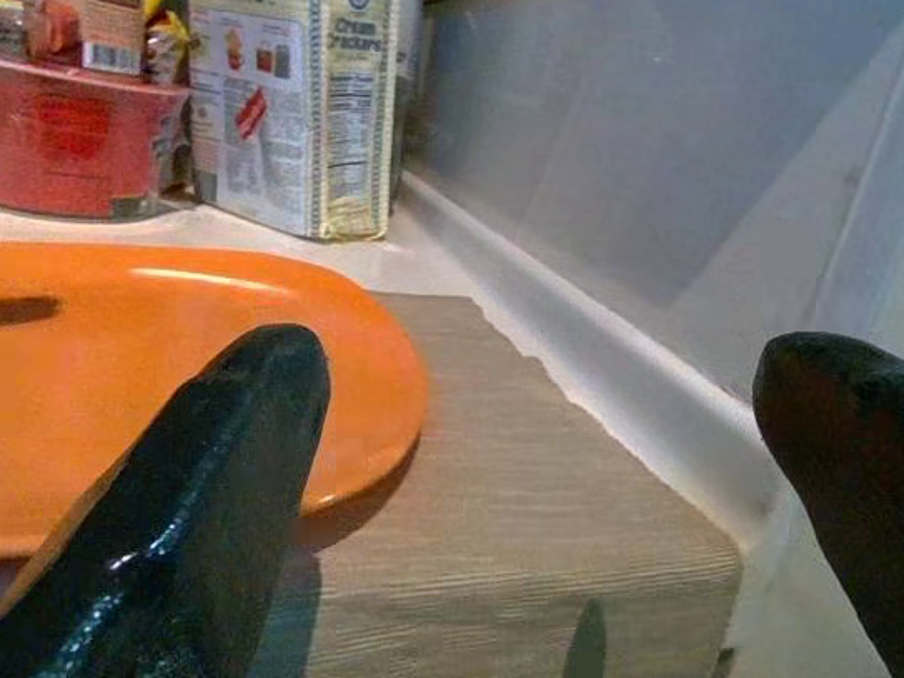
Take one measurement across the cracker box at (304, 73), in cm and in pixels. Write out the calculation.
Real size ≈ 16.3 cm
Edge pixels: (190, 73), (413, 73)
Size in the image = 413 − 190 = 223 px
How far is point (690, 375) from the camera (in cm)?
24.7
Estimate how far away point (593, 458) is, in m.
0.241
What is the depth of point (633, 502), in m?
0.219
